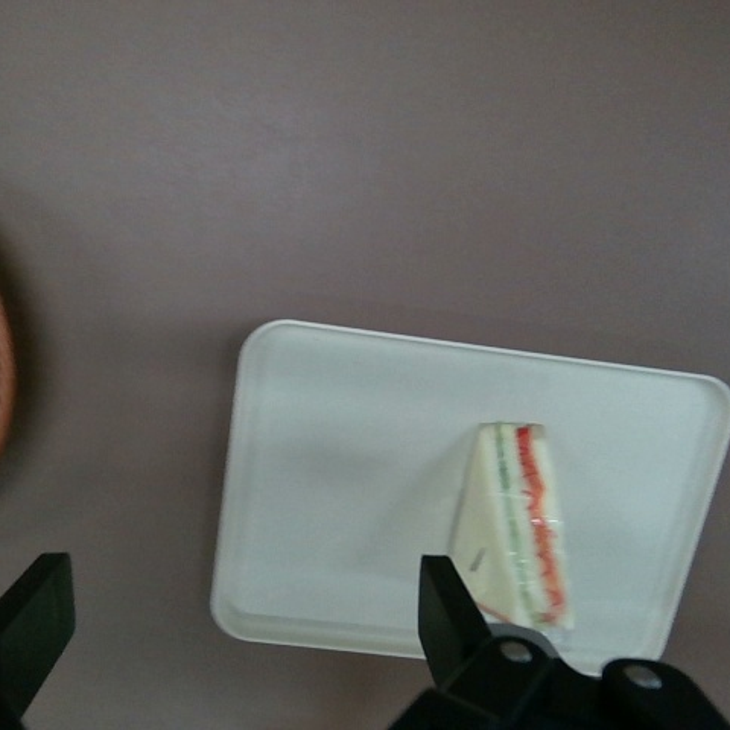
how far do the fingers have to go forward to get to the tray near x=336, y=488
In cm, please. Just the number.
29
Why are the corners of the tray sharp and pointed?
The tray's corners aren't sharp and pointed; they are rounded.
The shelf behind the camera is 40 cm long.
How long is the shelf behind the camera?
The shelf behind the camera is 40 cm long.
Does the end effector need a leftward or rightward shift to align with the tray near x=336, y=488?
right
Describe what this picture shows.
A wedge-shaped item that looks like a sandwich, with red and green stripes, sits on a white tray on a greyish-brown surface, with black gripper fingers at the bottom edge.
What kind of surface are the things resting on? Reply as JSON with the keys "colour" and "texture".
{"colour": "greyish brown", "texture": "plain and smooth"}
